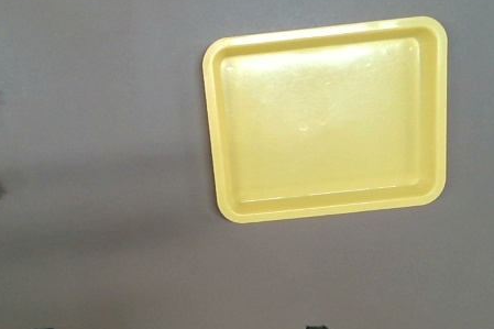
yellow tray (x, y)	(328,118)
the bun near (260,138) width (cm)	bun not found
